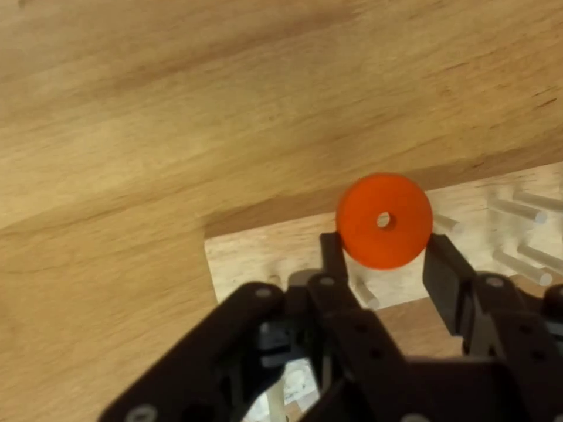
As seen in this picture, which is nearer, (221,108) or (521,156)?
(221,108)

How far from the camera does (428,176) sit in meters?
0.213

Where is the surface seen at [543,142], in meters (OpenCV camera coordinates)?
(0.137, -0.036, 0.217)

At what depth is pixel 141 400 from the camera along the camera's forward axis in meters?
0.083

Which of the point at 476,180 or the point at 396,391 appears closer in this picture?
the point at 396,391

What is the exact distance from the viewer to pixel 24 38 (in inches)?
7.12

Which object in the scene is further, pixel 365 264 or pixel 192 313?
pixel 192 313

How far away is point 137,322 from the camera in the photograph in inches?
8.18

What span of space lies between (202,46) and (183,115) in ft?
0.100

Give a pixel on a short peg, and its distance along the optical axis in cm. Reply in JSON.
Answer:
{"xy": [447, 224], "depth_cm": 19.7}

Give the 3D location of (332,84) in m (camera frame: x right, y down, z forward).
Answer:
(0.024, -0.059, 0.199)

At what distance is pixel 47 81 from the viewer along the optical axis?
185 millimetres

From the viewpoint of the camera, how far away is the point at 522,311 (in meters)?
0.102

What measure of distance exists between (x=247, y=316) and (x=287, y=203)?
0.341 ft

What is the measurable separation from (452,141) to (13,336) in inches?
8.90

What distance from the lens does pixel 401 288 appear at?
0.210 metres

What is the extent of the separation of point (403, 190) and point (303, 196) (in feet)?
0.183

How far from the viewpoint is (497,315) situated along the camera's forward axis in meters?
0.100
